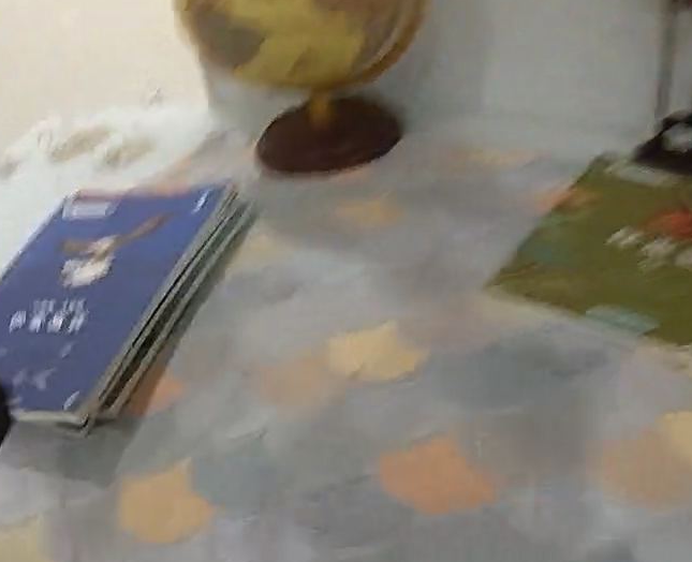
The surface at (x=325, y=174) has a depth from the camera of 0.559 m.
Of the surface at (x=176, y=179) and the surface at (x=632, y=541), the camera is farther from the surface at (x=176, y=179).
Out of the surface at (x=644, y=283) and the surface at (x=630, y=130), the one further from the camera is the surface at (x=630, y=130).
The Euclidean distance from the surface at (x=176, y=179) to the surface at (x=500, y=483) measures 0.443 m.
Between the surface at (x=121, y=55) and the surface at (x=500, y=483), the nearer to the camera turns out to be the surface at (x=500, y=483).
